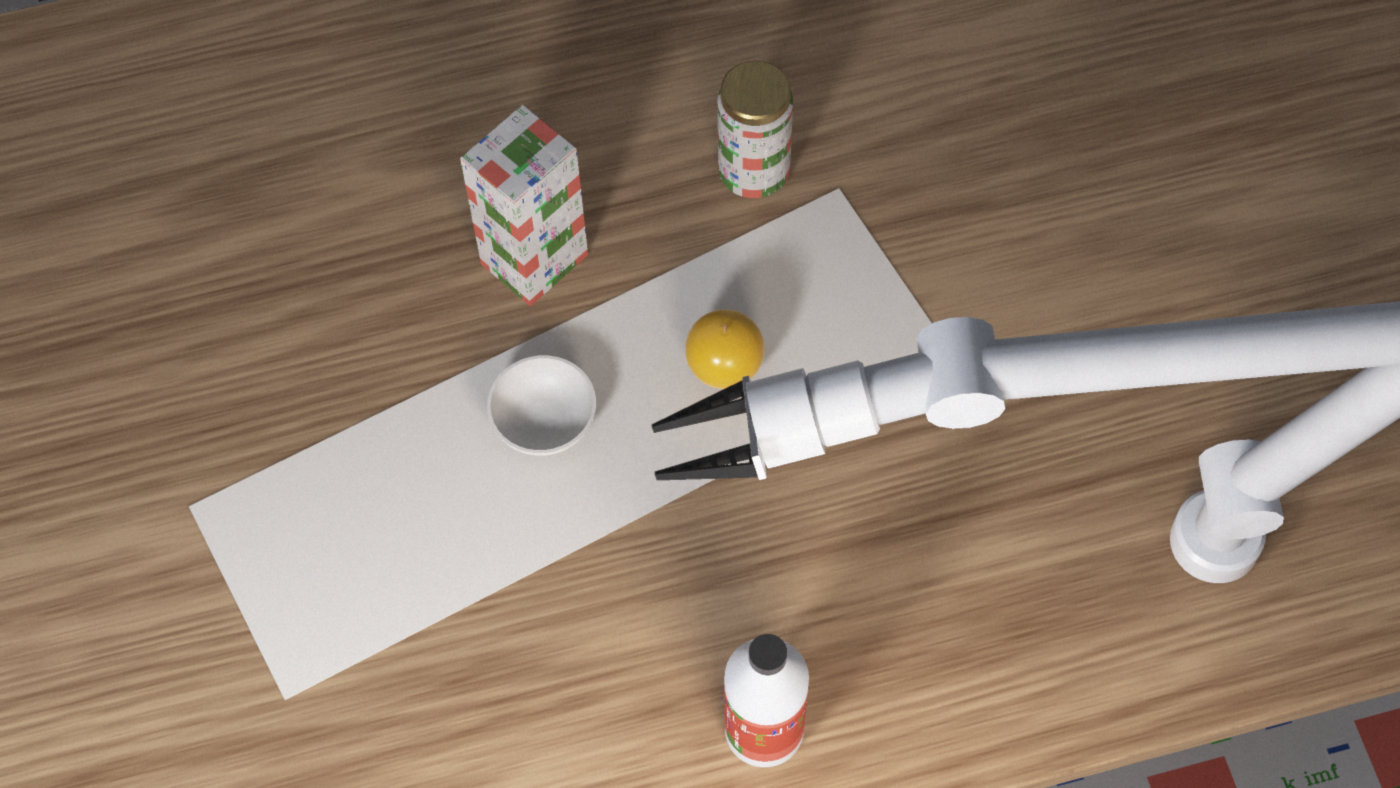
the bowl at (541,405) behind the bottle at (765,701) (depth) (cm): 28
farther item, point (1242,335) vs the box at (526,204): box at (526,204)
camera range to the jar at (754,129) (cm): 205
